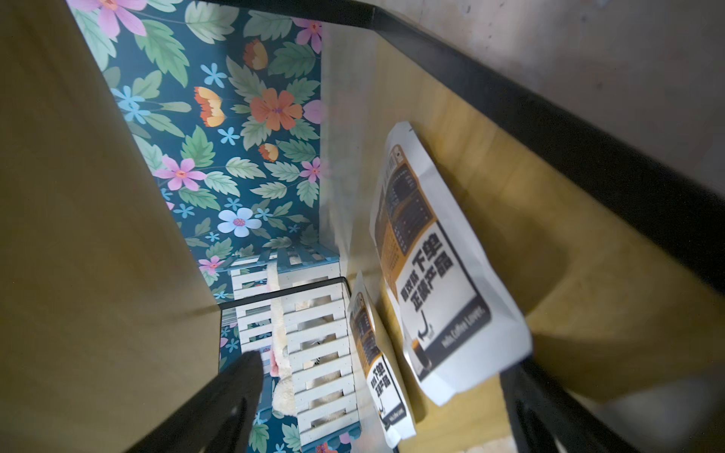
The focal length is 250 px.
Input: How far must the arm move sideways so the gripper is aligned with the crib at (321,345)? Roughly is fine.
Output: Something like 91 millimeters to the left.
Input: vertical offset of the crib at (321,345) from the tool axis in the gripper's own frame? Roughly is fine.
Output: Move the gripper 274 millimeters down.
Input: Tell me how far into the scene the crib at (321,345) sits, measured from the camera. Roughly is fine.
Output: Estimated at 423 millimeters.
